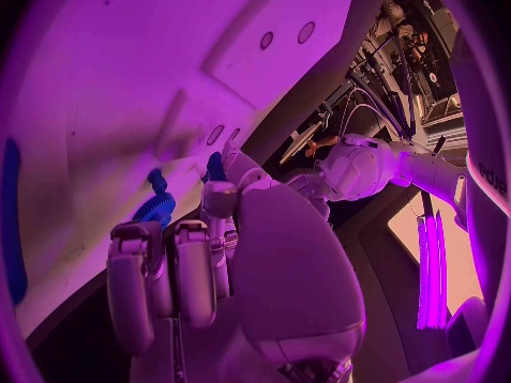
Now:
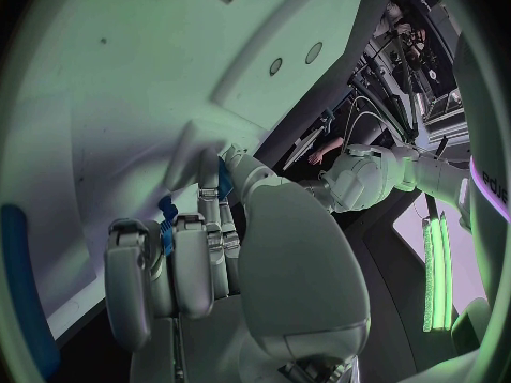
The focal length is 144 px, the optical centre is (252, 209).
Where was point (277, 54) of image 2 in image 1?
[268, 27]
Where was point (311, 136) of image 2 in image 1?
[308, 131]
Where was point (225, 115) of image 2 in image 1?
[216, 87]
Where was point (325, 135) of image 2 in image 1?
[322, 130]
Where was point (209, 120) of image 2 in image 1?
[200, 90]
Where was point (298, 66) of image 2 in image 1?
[290, 44]
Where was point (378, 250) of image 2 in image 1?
[373, 248]
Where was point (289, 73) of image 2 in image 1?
[282, 50]
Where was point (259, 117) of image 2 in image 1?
[252, 94]
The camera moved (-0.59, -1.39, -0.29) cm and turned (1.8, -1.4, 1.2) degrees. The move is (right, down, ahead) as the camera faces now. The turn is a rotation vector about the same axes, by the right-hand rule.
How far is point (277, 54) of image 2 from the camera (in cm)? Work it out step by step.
In image 1: (268, 27)
Lens distortion: too large to triangulate
Estimated depth: about 7.1 cm
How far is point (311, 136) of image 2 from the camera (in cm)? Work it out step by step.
In image 1: (308, 131)
Lens distortion: too large to triangulate
Estimated depth: about 128.3 cm
